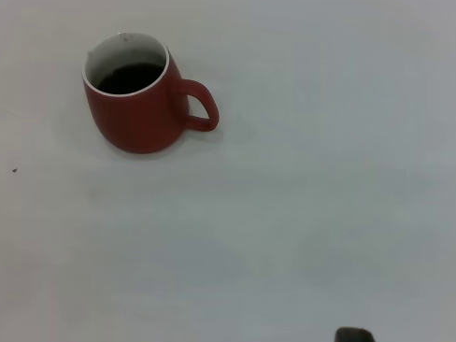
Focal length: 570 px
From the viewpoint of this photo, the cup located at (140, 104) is 51.3 centimetres away.
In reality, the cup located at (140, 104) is 9.2 centimetres wide.
